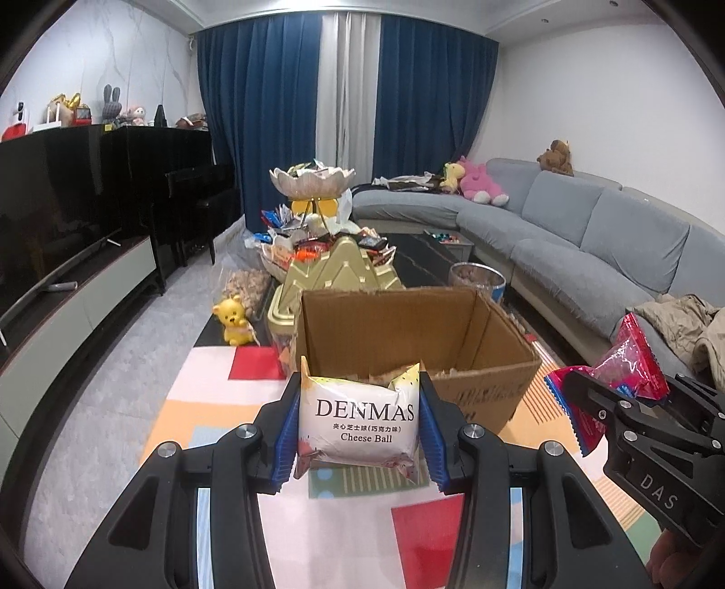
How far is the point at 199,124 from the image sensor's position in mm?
1850

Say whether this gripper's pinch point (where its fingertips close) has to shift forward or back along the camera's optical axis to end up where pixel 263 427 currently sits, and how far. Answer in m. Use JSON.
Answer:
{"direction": "back", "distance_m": 0.054}

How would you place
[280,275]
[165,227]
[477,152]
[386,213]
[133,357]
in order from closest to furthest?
[280,275], [133,357], [165,227], [386,213], [477,152]

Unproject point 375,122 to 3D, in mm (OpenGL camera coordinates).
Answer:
(152, 1742, -2199)

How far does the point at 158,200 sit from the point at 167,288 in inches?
23.24

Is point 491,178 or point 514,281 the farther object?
point 491,178

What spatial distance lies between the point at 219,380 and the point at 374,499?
288 mm

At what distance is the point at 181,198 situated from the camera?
136.7 centimetres

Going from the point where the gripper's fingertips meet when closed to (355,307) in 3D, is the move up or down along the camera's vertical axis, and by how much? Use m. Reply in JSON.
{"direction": "up", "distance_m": 0.035}

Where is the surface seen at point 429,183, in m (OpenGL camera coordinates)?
(0.581, 1.027, -2.084)

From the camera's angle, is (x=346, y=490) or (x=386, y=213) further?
(x=386, y=213)

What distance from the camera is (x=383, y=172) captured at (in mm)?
2455

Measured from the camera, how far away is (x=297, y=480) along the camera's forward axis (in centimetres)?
26.3

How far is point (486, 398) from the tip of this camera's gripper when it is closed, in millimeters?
166

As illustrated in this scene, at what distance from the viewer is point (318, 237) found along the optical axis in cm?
61.0

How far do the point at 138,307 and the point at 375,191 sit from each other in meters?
1.821

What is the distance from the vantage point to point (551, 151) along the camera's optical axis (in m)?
1.538

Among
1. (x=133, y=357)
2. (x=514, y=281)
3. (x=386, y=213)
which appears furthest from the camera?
(x=386, y=213)

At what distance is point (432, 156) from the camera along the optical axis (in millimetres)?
2412

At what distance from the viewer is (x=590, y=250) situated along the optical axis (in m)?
1.198

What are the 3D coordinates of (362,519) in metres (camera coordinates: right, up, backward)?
(0.003, -0.218, -0.227)

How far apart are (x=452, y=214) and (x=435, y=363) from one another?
1.720 m

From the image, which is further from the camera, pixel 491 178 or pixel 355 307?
pixel 491 178

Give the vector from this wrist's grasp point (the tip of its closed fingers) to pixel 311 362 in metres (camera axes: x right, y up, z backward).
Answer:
(-0.065, -0.040, -0.241)

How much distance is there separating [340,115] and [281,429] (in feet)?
8.909

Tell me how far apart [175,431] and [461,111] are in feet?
10.143

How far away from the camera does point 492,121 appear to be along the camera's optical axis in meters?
2.229
